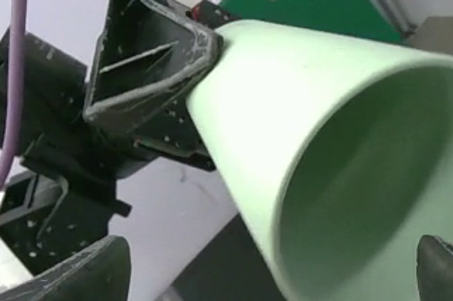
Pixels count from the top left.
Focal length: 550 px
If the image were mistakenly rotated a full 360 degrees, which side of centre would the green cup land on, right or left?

right

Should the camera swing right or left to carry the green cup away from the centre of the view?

left

